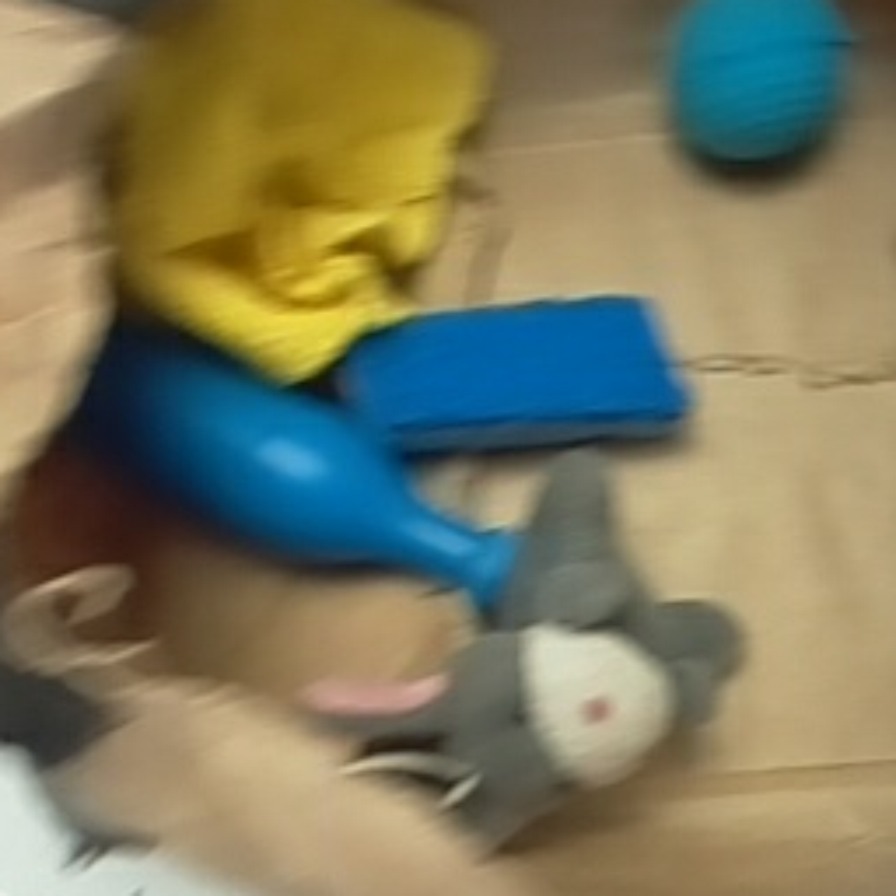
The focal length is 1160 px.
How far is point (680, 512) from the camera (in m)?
0.259
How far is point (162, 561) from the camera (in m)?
0.261
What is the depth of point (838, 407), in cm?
26.0
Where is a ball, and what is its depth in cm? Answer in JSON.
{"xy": [761, 43], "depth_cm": 24.1}
